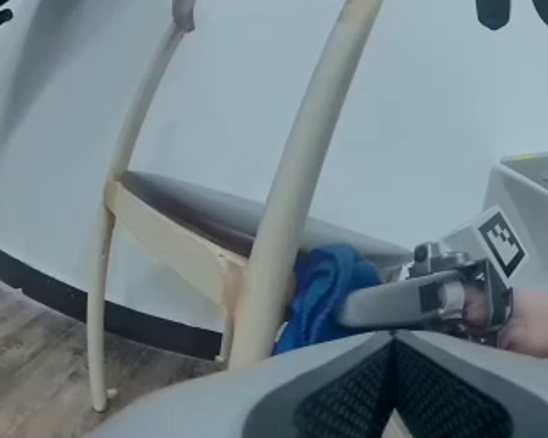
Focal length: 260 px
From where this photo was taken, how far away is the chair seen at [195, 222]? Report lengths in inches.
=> around 9.3 in
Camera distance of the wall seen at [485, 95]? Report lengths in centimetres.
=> around 63.2 cm
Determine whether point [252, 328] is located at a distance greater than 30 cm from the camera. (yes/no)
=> no
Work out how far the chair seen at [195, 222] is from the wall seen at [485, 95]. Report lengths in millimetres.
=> around 937 mm
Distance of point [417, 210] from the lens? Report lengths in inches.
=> around 26.1 in
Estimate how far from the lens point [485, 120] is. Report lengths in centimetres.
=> around 63.9 cm
